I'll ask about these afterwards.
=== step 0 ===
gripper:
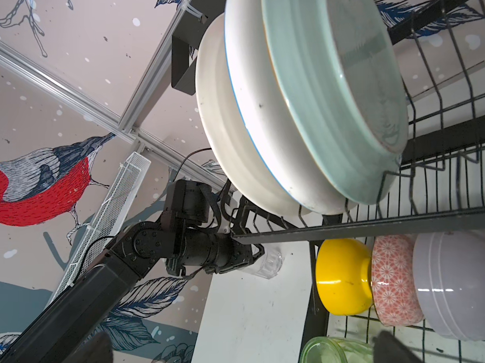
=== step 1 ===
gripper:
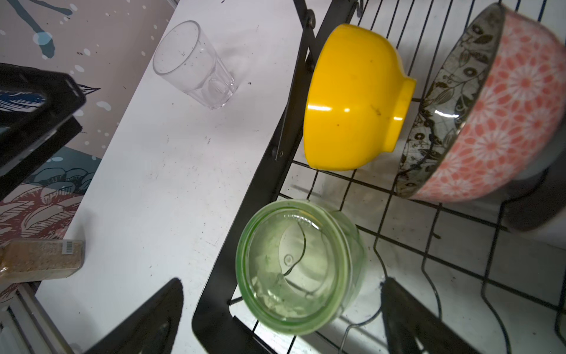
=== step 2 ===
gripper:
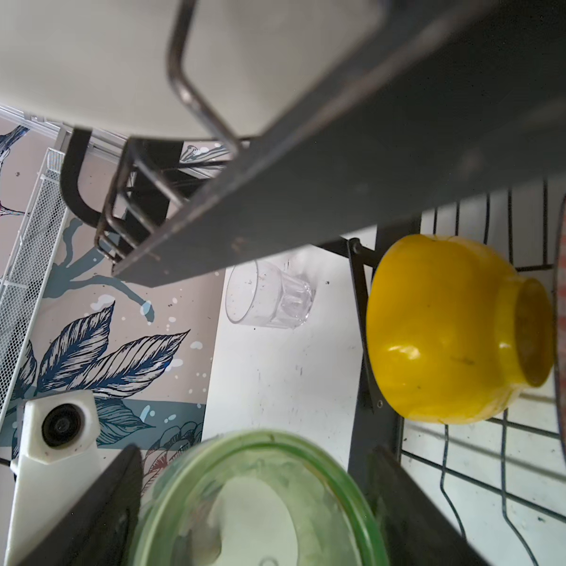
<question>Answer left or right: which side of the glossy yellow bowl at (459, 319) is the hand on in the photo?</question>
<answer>Left</answer>
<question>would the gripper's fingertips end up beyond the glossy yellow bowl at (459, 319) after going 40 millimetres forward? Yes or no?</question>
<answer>No</answer>
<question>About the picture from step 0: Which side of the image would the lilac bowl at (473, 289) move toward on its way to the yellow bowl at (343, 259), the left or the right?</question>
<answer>Left</answer>
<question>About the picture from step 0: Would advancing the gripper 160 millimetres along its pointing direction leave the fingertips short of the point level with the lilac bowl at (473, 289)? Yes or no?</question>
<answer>No</answer>
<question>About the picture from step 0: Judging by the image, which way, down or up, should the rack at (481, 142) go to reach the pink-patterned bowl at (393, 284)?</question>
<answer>Down</answer>
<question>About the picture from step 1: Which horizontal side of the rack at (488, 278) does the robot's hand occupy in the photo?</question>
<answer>Left</answer>
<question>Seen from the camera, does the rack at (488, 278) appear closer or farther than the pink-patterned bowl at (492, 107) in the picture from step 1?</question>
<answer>Farther</answer>
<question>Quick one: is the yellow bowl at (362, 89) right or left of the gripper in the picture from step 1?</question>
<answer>Right</answer>
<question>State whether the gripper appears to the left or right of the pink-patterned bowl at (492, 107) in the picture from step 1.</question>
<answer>Left</answer>
